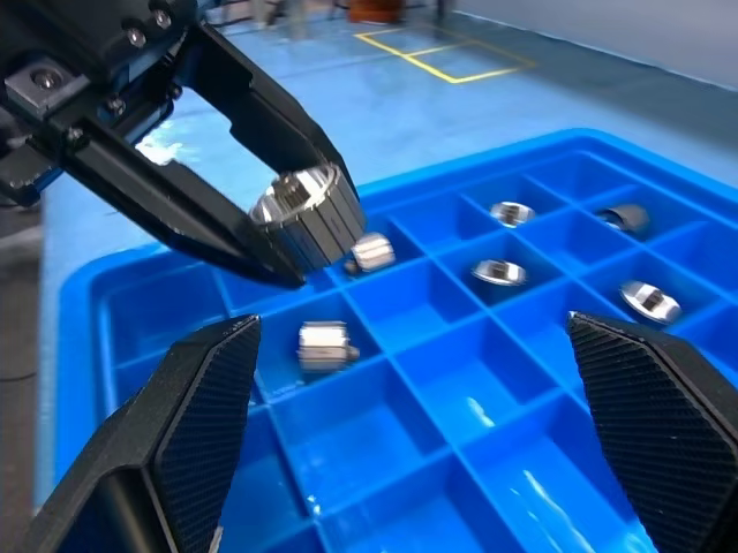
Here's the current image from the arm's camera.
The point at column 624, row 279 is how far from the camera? 10 inches
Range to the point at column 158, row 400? 3 inches
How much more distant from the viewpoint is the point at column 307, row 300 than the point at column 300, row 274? 3 inches
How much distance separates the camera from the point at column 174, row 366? 3 inches
